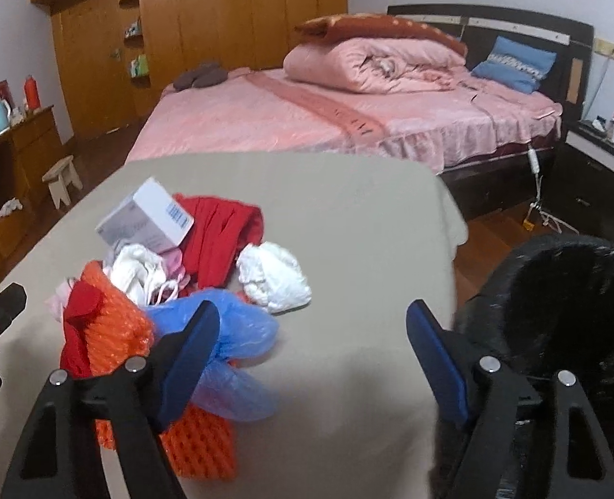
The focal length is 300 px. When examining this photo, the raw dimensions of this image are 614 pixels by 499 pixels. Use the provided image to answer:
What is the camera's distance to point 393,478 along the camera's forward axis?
0.407 feet

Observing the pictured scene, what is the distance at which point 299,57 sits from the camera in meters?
1.156

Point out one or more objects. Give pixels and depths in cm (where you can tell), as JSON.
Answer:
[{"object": "black-lined bin", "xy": [600, 325]}, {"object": "blue plastic bag", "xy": [236, 338], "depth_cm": 15.8}, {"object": "white wad", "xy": [272, 275], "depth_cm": 20.1}]

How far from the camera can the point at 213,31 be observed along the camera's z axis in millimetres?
2288

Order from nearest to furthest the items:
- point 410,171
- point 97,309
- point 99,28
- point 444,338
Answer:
point 444,338 < point 97,309 < point 410,171 < point 99,28

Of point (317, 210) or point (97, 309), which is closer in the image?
point (97, 309)

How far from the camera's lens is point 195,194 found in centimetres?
37.2

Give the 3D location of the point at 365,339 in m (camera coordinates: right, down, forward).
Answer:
(0.041, 0.065, 0.200)

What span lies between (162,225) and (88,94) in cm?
386.3

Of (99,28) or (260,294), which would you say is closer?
(260,294)

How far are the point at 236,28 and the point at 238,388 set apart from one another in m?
3.293

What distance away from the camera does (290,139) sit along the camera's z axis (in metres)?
0.687

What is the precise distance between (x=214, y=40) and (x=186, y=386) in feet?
10.754

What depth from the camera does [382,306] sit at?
0.222 meters

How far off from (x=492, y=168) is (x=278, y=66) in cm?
270.2

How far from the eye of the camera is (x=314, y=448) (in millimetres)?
144

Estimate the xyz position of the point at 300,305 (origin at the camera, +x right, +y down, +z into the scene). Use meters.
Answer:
(-0.005, 0.044, 0.228)

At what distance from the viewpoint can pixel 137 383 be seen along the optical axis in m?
0.065
